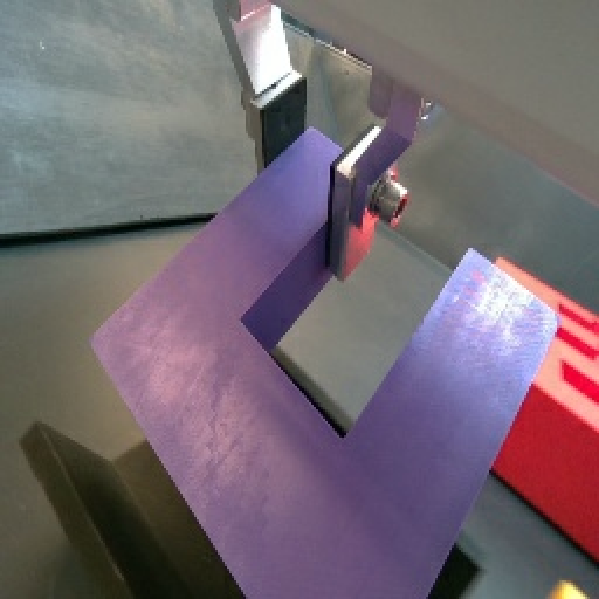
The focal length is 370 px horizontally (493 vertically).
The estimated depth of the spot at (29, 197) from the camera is 23.0 centimeters.
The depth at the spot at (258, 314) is 11.4 centimeters.
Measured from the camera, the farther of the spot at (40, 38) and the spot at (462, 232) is the spot at (462, 232).
